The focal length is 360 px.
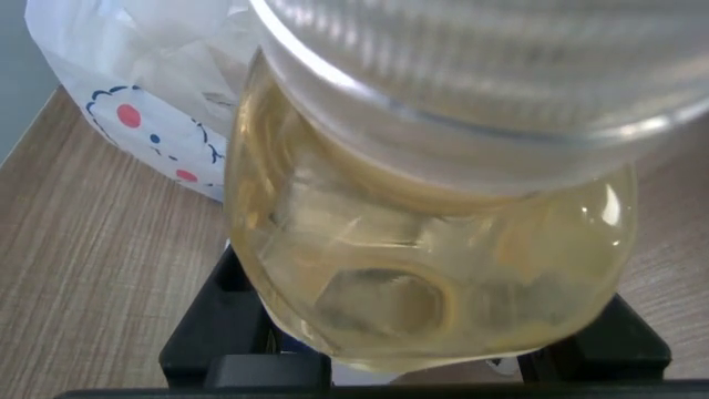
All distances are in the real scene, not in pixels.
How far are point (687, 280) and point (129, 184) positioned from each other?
0.45m

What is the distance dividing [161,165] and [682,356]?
0.43m

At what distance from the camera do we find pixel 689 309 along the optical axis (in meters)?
0.30

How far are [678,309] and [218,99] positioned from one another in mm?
442

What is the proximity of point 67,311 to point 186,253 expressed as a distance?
0.07 m

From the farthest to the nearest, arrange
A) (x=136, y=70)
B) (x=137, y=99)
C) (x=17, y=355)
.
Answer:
1. (x=136, y=70)
2. (x=137, y=99)
3. (x=17, y=355)

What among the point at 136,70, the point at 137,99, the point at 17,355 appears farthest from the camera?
the point at 136,70

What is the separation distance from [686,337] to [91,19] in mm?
501

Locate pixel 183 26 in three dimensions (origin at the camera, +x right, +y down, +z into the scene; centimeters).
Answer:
(-13.1, -13.2, 27.7)

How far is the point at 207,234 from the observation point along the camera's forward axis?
253mm

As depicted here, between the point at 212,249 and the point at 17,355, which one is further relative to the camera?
the point at 212,249

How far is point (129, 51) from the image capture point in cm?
26.9

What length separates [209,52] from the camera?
13.00 inches

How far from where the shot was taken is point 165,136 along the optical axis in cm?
22.3

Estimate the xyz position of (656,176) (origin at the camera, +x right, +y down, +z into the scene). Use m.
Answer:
(0.294, -0.020, 0.348)

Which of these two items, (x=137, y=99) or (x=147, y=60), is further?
(x=147, y=60)

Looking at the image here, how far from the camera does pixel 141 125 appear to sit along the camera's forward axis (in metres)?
0.22

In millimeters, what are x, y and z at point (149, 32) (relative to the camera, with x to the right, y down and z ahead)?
(-152, -123, 269)

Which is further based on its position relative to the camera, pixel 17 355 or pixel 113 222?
pixel 113 222

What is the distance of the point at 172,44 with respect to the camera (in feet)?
0.94

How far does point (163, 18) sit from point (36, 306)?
0.679 ft

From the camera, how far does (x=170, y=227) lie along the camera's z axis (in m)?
0.24

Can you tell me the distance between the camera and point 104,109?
216 millimetres
